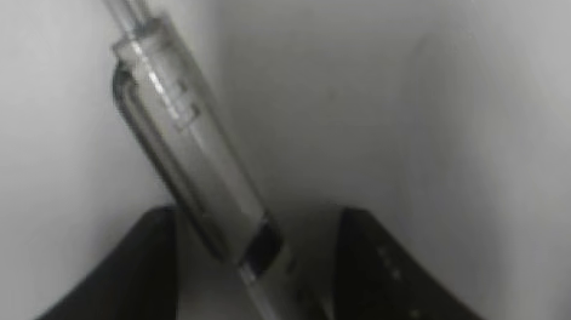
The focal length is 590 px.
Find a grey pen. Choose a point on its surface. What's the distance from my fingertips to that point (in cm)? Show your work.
Where the fingertips would meet: pixel (252, 250), depth ≈ 12.0 cm
Grey pen: pixel (164, 102), depth ≈ 10.9 cm
Forward = object depth - fingertip depth = 10.9 - 12.0 = -1.1 cm
Right of the fingertips ≈ -1.6 cm
Down from the fingertips ≈ -3.0 cm
Total distance = sqrt(forward^2 + right^2 + down^2) = sqrt((-1.1)^2 + (-1.6)^2 + (-3.0)^2) = 3.6 cm
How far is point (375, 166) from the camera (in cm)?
11.3
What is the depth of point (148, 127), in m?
0.110
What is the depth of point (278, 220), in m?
0.115
